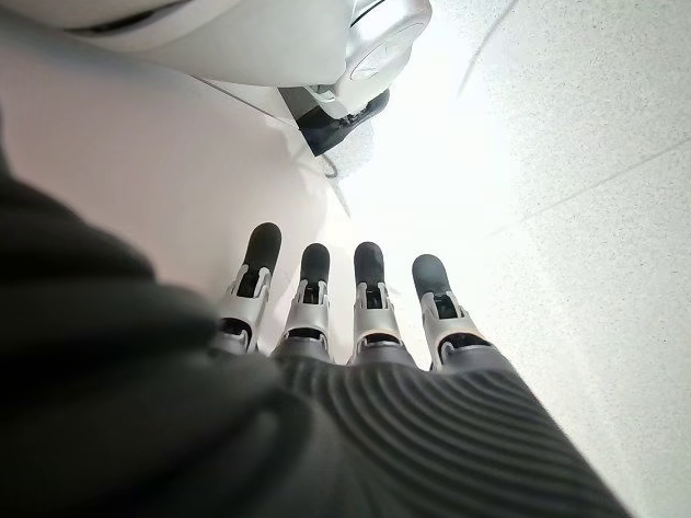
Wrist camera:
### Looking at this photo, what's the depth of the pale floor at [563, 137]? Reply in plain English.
Its depth is about 0.531 m.

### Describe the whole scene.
A wrist camera looks along a dark, ridged robot hand with four silver and black fingers extended. Beyond them is a pale, speckled floor with a bright glare, and a smooth pale surface on the left. At the top is part of a white, rounded machine with a black piece at its end.

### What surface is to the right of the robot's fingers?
A pale speckled floor

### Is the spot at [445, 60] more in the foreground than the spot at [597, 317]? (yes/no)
Yes

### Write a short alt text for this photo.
A robot hand with dark fingertips reaches out over a pale speckled floor.

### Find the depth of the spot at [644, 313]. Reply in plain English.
Close to 0.597 m.

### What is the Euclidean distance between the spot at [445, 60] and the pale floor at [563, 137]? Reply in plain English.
They're about 0.207 m apart.

